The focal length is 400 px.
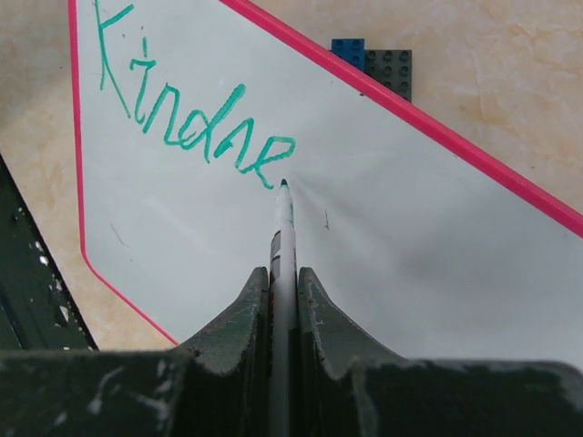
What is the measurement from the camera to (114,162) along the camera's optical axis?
10.61 inches

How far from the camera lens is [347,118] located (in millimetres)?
164

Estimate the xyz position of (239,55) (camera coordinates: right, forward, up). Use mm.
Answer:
(-24, 178, 73)

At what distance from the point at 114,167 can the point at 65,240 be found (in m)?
0.198

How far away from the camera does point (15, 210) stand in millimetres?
430

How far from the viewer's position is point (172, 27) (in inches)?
7.48

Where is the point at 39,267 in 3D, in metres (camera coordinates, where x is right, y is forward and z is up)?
(-0.266, 0.417, -0.051)

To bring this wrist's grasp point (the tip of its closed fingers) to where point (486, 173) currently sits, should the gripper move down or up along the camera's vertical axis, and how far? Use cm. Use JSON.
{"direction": "up", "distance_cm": 3.8}

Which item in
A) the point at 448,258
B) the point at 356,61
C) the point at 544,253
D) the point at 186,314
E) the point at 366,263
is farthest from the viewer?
the point at 356,61

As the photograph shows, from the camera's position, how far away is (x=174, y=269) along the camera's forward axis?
0.299 m

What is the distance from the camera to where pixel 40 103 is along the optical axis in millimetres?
443

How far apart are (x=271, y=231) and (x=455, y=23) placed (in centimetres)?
32.5

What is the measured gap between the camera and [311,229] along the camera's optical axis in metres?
0.204

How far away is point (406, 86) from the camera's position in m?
0.384

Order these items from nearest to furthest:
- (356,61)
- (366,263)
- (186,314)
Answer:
(366,263) → (186,314) → (356,61)

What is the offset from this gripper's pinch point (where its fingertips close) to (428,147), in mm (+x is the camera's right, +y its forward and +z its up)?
(55, 4, 49)

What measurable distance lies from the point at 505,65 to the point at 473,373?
0.438 metres

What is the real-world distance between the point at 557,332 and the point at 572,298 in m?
0.018

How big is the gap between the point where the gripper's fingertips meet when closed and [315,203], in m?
0.056

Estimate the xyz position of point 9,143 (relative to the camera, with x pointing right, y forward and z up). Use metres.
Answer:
(-0.315, 0.442, 0.084)

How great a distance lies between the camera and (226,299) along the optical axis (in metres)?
0.280

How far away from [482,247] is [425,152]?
0.046 metres

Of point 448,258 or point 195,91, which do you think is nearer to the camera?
point 448,258

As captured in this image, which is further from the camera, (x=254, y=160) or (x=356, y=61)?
(x=356, y=61)

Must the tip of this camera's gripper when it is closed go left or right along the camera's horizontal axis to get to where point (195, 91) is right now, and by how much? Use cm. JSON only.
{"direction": "left", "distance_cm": 4.8}
